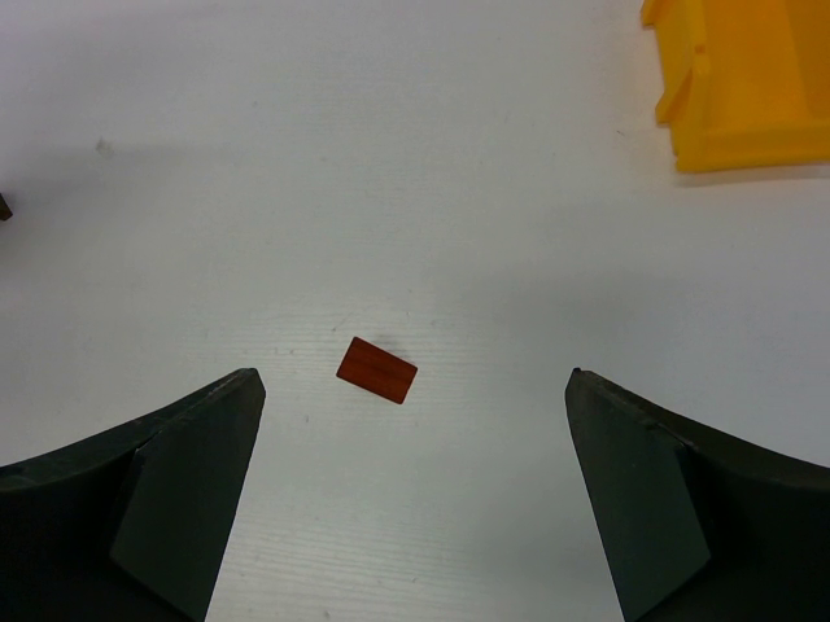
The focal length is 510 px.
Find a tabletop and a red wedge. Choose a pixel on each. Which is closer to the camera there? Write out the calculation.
Tabletop: pixel (389, 156), depth ≈ 40.6 cm
Red wedge: pixel (378, 371), depth ≈ 34.9 cm
Compare the depths: 34.9 < 40.6
Answer: red wedge
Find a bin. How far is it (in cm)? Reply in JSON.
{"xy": [746, 84], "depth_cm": 38.1}
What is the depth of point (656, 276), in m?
0.360
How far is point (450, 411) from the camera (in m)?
0.358
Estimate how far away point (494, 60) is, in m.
0.413
